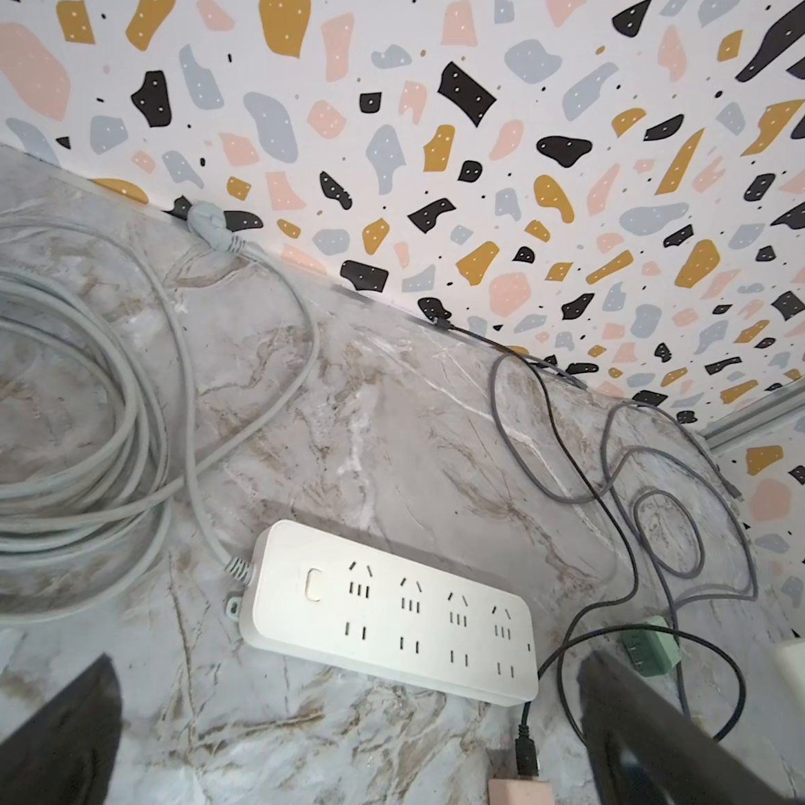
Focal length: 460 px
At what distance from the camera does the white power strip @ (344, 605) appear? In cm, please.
around 31.2 centimetres
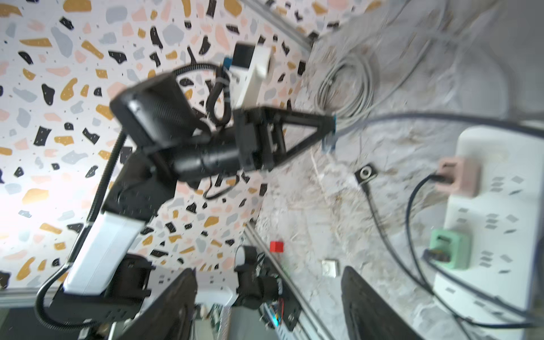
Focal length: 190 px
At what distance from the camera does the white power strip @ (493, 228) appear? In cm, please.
around 22.3 centimetres
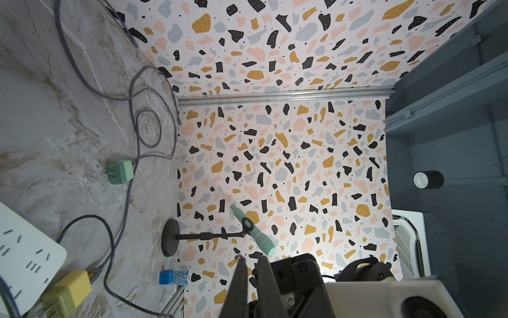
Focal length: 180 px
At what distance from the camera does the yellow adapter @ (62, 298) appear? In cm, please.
around 24.7 centimetres
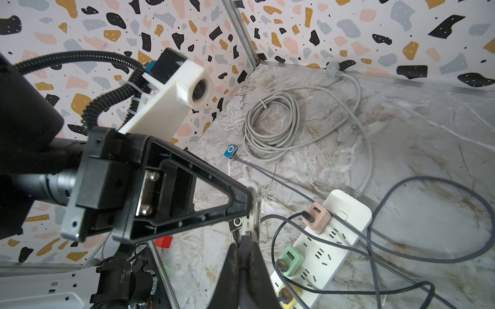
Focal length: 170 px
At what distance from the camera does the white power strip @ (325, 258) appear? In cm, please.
around 29.7 centimetres
